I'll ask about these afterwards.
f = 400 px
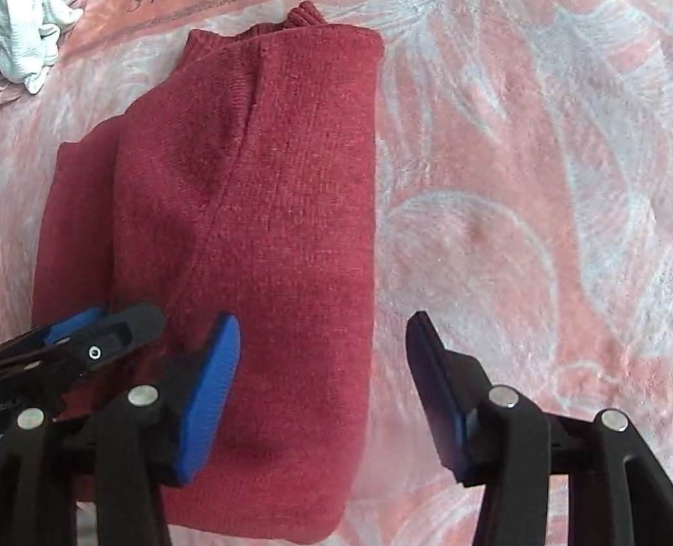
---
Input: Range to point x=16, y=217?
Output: 40 cm
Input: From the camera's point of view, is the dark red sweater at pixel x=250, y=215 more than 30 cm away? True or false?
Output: false
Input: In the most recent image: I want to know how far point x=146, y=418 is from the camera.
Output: 7 cm
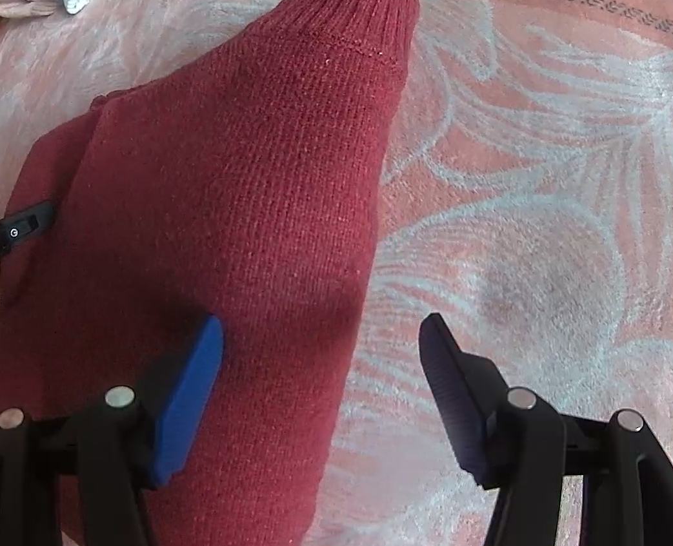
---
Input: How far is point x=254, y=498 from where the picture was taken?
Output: 12 cm
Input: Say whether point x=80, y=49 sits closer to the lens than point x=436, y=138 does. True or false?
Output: false
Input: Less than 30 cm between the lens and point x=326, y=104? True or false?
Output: true
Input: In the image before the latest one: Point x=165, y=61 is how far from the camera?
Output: 30 cm
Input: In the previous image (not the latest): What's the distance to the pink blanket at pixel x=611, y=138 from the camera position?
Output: 15 cm
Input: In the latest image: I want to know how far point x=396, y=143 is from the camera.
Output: 18 cm
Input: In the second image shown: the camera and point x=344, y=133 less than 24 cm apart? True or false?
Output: true
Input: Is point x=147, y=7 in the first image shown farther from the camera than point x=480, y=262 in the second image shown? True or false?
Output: true
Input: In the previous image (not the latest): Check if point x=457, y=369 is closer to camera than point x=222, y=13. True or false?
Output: true
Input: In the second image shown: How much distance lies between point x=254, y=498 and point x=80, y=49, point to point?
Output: 42 cm
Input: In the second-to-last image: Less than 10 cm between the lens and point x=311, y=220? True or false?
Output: false
